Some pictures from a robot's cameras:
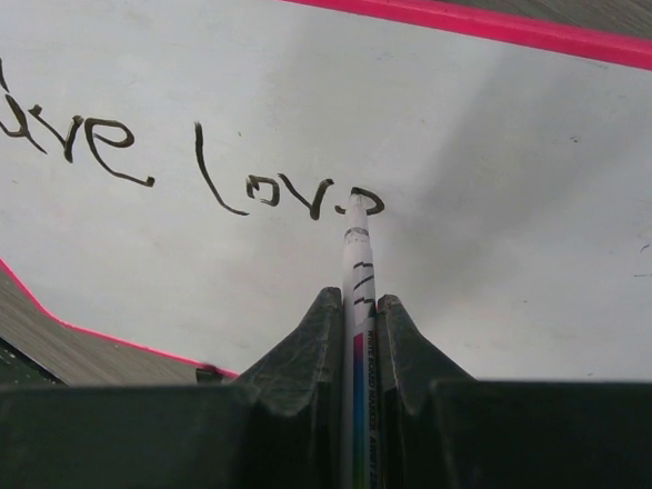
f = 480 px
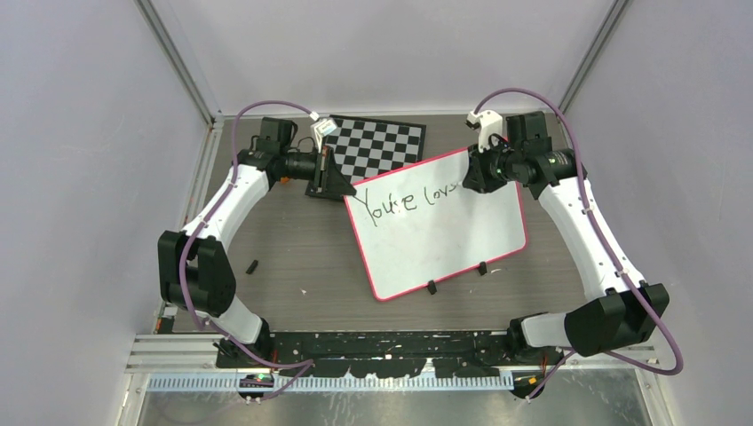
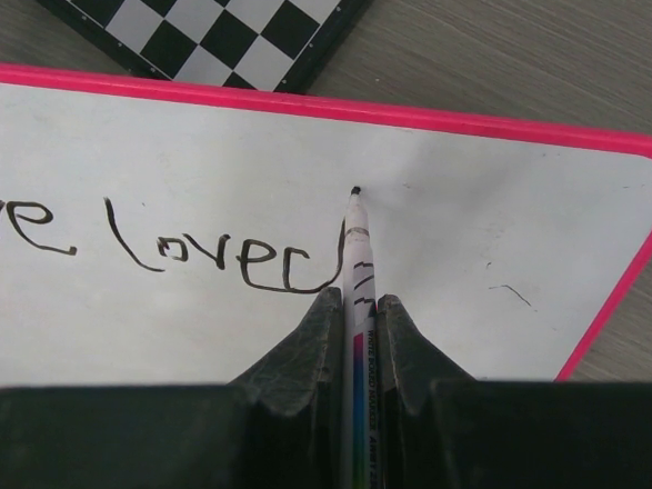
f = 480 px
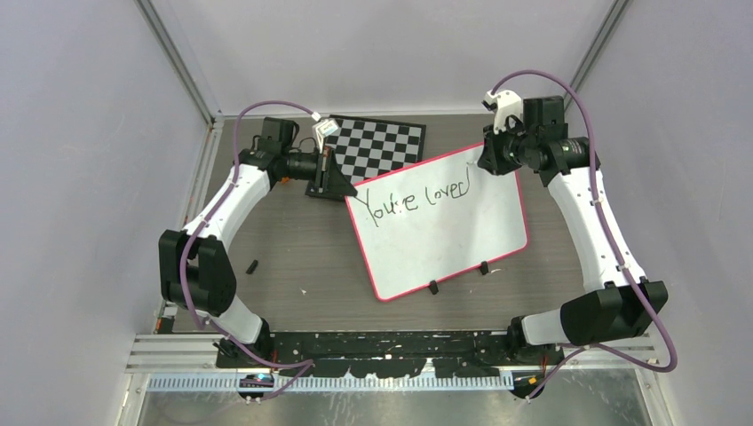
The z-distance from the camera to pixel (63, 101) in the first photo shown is 20.5 cm.
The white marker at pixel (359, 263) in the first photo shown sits 14.6 cm from the camera.
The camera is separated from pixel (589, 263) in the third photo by 19.8 cm.
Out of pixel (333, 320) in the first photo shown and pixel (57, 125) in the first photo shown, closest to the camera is pixel (333, 320) in the first photo shown.
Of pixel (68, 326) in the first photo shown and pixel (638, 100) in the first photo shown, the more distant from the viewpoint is pixel (68, 326) in the first photo shown.
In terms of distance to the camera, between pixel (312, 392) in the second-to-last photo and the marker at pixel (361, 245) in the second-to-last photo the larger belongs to the marker at pixel (361, 245) in the second-to-last photo.
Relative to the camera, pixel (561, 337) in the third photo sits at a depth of 23.3 cm.
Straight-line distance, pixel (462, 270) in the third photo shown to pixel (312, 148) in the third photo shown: 8.8 cm.
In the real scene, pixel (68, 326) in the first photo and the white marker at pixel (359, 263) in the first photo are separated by 34.5 cm, point to point.
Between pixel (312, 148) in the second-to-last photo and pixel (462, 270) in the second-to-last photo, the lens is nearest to pixel (312, 148) in the second-to-last photo.
